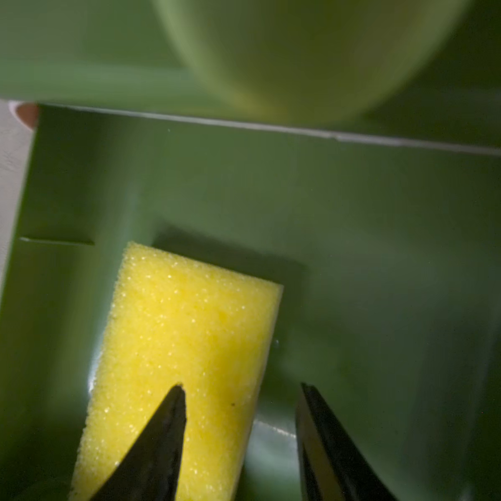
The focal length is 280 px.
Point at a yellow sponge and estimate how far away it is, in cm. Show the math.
Location: (193, 314)
Endpoints: (97, 370), (255, 406)
Apparent size = sqrt((255 - 97)^2 + (406 - 370)^2) = 162 px
Real size: about 6.9 cm
Distance = focal length * real size / apparent size = 280 * 6.9 / 162 = 11.9 cm
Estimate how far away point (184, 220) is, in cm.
13.6
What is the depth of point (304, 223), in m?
0.123
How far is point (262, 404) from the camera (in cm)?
12.2
